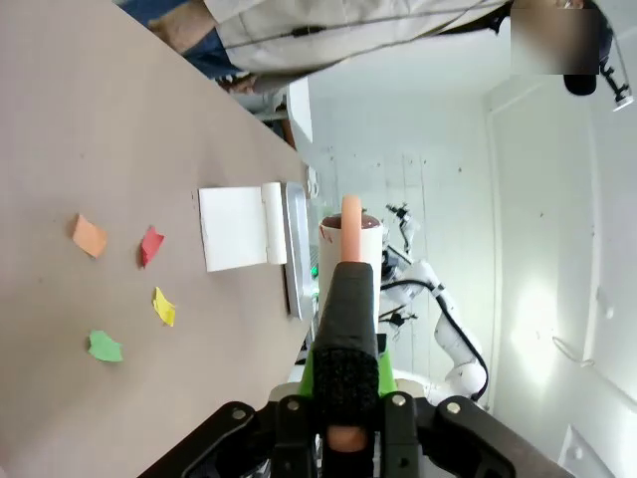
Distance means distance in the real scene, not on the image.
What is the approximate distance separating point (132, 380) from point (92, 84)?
240 mm

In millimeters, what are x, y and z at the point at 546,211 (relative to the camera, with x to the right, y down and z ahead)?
(1837, -262, 2505)

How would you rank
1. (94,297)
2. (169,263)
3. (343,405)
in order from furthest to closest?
1. (169,263)
2. (94,297)
3. (343,405)

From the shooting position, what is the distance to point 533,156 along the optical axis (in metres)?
2.622

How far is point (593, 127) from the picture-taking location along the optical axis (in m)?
1.750

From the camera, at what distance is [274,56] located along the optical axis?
689 millimetres

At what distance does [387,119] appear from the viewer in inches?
144.25

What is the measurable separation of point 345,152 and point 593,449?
3583 millimetres

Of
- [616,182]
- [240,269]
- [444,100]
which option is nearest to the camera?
[240,269]

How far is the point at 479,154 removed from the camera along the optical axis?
139.17 inches

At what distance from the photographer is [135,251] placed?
28.7 cm

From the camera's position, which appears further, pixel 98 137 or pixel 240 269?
pixel 240 269

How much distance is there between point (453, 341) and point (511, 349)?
2760mm

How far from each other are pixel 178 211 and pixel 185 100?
139mm

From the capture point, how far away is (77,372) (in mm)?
195

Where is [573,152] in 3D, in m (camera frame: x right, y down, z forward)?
(1.780, -0.637, 2.027)

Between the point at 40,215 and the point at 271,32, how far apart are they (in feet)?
1.989

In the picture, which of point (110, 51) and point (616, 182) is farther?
point (616, 182)

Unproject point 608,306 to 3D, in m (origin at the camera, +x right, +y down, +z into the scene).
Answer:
(1.839, 0.393, 1.745)

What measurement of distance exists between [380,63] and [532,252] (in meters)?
2.157

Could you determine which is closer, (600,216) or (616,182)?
(616,182)

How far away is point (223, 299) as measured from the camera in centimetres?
48.1

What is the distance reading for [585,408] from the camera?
6.146 feet
